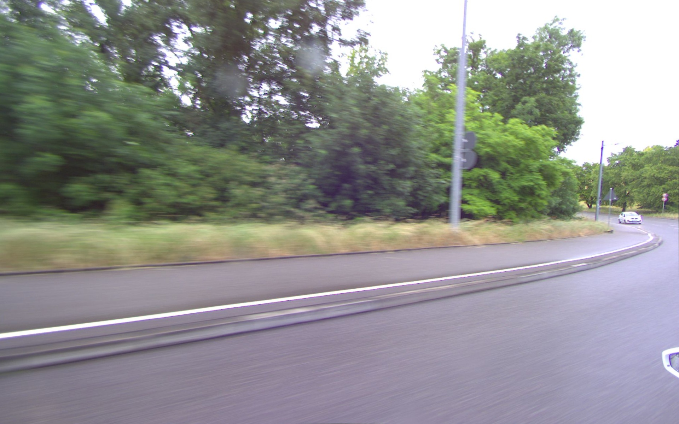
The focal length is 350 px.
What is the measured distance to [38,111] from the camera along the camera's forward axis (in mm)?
7080

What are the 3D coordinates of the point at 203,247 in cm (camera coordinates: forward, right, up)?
(704, -280, -65)

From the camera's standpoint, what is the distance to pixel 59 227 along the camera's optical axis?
640 centimetres

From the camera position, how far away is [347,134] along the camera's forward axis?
10.9 m

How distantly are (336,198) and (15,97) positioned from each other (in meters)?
8.35

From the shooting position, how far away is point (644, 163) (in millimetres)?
62546

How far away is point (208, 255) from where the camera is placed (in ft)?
22.9

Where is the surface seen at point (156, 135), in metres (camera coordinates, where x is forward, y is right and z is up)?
(10.32, -5.50, 2.24)

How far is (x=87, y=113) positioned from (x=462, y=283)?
8.74 metres

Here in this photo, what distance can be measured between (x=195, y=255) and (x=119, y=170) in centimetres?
396

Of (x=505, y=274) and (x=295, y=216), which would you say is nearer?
(x=505, y=274)

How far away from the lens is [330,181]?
11.8 meters

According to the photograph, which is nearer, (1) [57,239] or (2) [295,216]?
(1) [57,239]

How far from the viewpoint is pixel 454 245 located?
36.3 feet

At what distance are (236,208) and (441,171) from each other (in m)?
9.67

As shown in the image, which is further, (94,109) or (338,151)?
(338,151)

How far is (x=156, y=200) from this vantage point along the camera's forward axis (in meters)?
8.81

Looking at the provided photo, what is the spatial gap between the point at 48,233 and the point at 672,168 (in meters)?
81.5

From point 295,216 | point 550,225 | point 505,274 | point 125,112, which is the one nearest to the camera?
point 505,274

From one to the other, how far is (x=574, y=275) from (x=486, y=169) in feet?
25.0

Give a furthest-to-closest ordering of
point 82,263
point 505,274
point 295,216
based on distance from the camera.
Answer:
point 295,216 → point 505,274 → point 82,263

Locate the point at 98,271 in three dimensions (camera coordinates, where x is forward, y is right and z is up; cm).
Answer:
(573, -402, -91)

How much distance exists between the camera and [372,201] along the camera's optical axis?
12.3 meters
